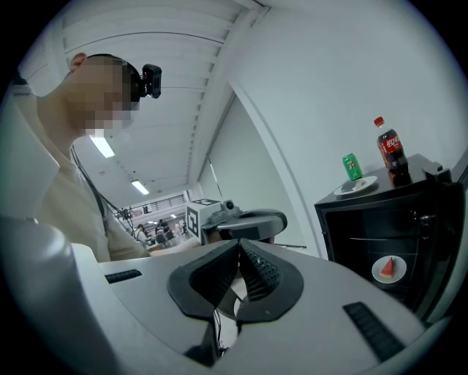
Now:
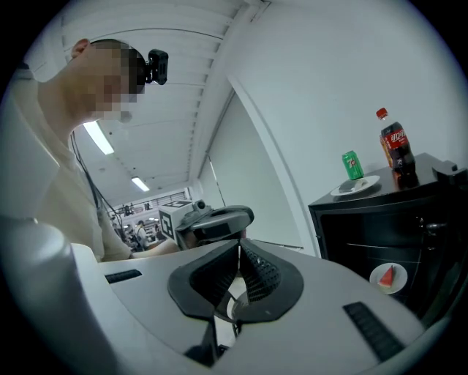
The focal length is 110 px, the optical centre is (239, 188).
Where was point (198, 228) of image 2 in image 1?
[225, 229]
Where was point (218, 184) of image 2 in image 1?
[218, 186]
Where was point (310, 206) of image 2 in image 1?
[316, 205]
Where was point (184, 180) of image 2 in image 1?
[184, 183]
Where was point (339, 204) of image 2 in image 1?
[342, 202]
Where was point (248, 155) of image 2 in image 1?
[249, 157]
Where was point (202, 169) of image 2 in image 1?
[202, 172]
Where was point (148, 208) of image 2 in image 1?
[146, 211]
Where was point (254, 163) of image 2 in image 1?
[256, 165]
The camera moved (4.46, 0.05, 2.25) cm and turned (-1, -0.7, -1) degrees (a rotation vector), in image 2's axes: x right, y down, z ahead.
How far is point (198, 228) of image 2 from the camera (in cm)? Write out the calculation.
In image 1: (225, 229)
Lens distortion: small
Without the rotation = (225, 229) rotated by (1, 0.7, 1) degrees = (226, 227)
Disparity in x = 226 − 198 = 28 px
Pixels from centre = 226 − 239 = -13 px
Depth = (focal length × move right − pixels from centre × move ahead) ÷ disparity = (110 × 4.46 − (-13) × 2.25) ÷ 28 = (490.6 − (-29.25)) ÷ 28 = 519.85 ÷ 28 = 18.6 cm
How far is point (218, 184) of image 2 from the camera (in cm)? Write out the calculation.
In image 1: (218, 186)
Lens distortion: small
Without the rotation = (218, 186) rotated by (1, 0.7, 1) degrees = (219, 184)
Disparity in x = 219 − 218 = 1 px, too small to triangulate
Depth by eye ≈ 239.3 cm
